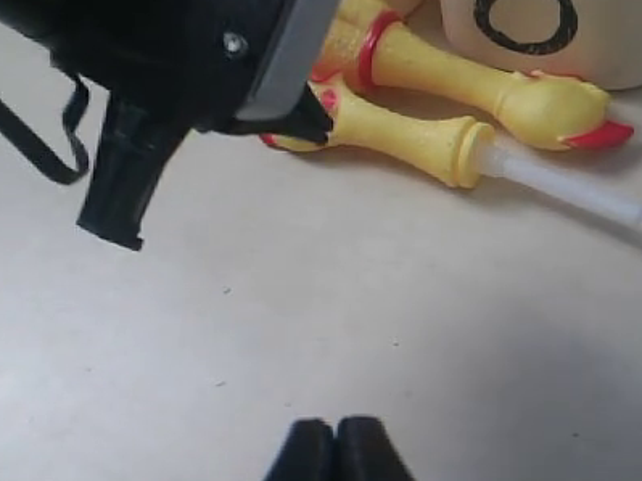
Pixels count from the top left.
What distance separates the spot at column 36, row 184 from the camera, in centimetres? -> ~54.5 cm
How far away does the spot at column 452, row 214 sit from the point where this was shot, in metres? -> ~0.459 m
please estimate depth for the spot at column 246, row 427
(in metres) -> ~0.398 m
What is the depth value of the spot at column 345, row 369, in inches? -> ~16.0 in
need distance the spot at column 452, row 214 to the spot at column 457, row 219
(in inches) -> ~0.2 in
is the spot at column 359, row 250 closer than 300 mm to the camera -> no
